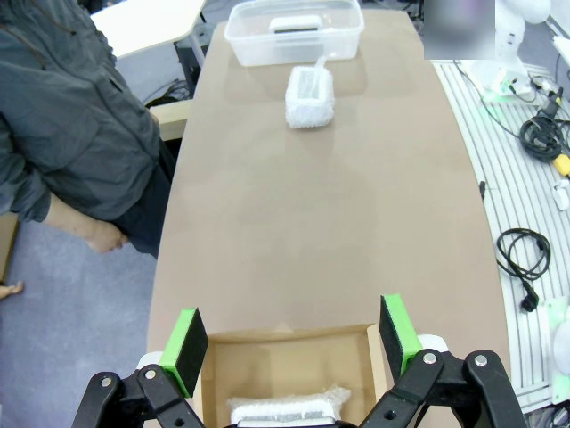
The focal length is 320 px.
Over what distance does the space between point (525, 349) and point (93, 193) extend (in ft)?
3.283

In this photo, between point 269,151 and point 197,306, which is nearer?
point 197,306

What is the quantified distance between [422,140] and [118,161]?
64.6 cm

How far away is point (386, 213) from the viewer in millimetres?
541

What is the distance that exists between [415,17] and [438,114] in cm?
224.4

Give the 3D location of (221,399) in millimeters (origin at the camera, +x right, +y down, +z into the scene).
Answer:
(-102, 275, 437)

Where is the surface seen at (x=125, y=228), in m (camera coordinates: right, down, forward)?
(-0.427, 0.025, 0.779)

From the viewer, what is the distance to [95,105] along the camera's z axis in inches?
22.07

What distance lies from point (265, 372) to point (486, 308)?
1.205 feet

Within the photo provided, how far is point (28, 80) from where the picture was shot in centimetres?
40.3

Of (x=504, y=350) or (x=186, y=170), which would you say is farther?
(x=186, y=170)

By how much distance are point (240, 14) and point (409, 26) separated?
48.1 centimetres

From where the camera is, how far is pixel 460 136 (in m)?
0.593

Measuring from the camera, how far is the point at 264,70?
0.742m

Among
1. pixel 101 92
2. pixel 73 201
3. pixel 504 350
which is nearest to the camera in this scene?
pixel 504 350

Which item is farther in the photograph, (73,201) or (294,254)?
(73,201)

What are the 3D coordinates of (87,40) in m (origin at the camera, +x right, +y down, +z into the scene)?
(-0.431, -0.384, 0.527)

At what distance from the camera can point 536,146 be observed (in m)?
0.677

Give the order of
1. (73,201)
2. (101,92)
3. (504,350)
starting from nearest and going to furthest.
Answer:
(504,350) → (101,92) → (73,201)

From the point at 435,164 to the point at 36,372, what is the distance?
7.271 ft

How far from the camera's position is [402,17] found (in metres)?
0.805

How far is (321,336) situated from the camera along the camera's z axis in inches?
18.37

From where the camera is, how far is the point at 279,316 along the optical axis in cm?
48.6
